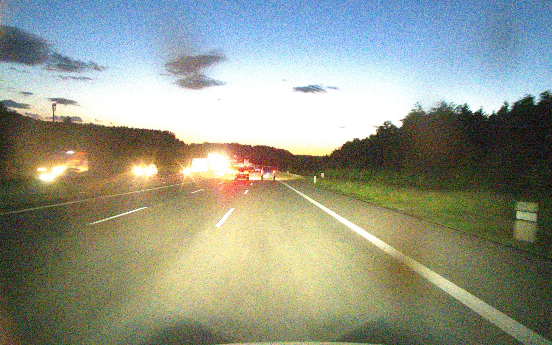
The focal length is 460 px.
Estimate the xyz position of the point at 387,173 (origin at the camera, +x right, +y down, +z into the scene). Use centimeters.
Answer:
(1147, 43, 4951)

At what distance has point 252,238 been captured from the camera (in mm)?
10794

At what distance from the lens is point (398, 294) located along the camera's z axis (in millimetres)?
6039

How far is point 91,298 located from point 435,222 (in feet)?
41.1

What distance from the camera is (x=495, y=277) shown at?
710 centimetres

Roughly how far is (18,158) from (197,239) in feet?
205

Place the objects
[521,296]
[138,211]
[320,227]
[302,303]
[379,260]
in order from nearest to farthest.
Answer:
[302,303] < [521,296] < [379,260] < [320,227] < [138,211]

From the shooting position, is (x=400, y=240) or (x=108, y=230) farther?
(x=108, y=230)

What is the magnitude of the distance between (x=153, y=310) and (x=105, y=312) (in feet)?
1.68

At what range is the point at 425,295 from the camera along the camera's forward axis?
600 cm

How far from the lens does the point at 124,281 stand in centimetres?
647

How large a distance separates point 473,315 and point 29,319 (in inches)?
187

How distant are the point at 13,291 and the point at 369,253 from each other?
604cm

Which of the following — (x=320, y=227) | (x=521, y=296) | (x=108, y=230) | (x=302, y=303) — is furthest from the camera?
(x=320, y=227)

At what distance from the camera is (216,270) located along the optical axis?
287 inches

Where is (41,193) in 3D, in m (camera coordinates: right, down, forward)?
(-10.83, 1.03, 21.04)

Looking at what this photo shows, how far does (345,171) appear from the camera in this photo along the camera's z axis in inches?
3117

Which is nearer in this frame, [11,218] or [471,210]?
[11,218]

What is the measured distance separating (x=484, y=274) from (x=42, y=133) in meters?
79.4

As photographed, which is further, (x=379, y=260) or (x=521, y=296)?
(x=379, y=260)

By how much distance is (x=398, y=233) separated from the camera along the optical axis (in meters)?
12.3

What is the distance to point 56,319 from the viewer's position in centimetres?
481

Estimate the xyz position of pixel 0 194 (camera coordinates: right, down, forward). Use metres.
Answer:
(-10.67, 0.91, 17.70)
